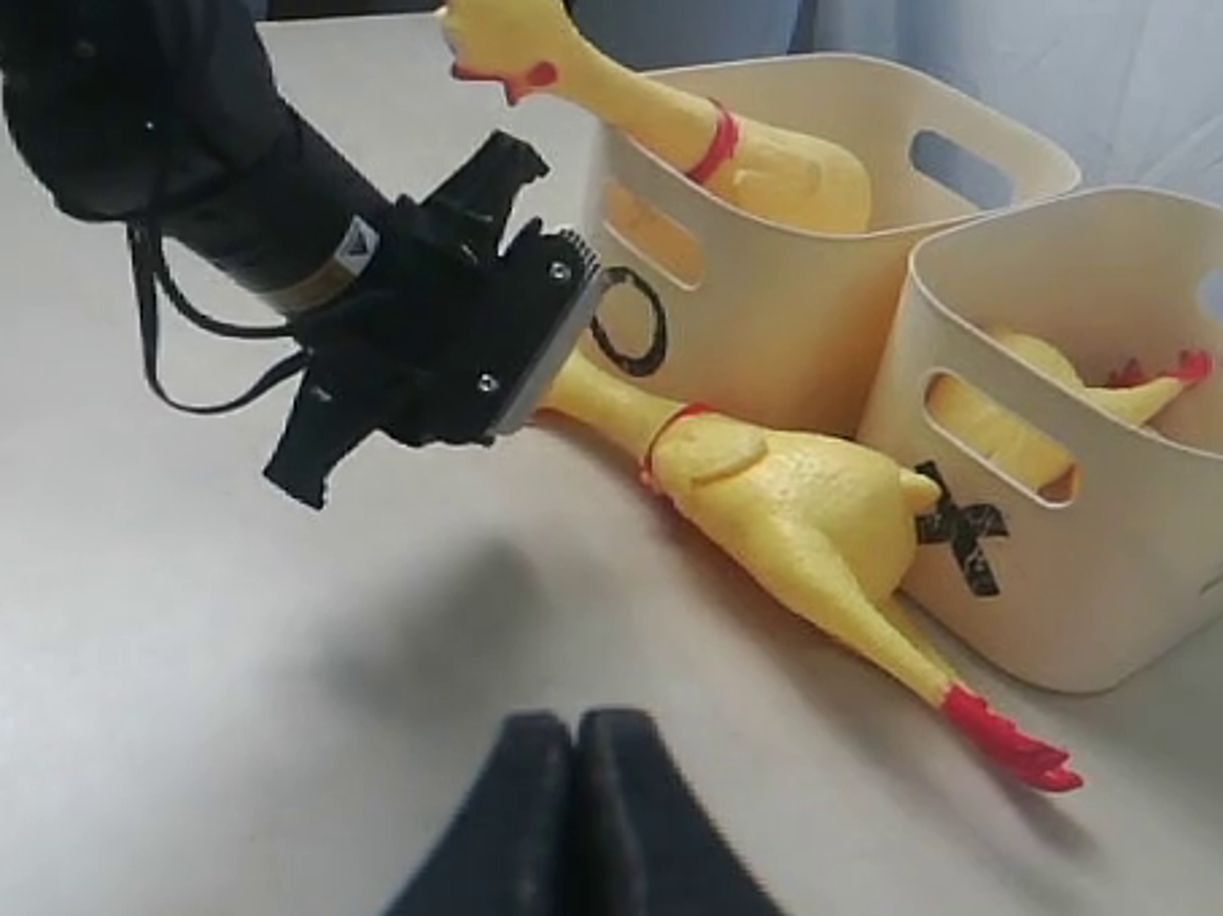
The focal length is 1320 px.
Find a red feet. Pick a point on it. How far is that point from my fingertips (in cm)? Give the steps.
Where the fingertips would meet: at (592, 824), depth ~ 12.0 cm
Red feet: at (1038, 763), depth ~ 49.2 cm
Ahead = object depth - fingertip depth = 49.2 - 12.0 = 37.2 cm
Right of the fingertips ~ 16.9 cm
Down from the fingertips ~ 8.1 cm
Straight-line distance = sqrt(ahead**2 + right**2 + down**2) = sqrt(37.2**2 + 16.9**2 + 8.1**2) = 41.7 cm
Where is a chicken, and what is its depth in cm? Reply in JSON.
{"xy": [814, 510], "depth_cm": 54.1}
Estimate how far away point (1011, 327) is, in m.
0.669
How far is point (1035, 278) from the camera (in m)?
0.669
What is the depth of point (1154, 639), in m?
0.573
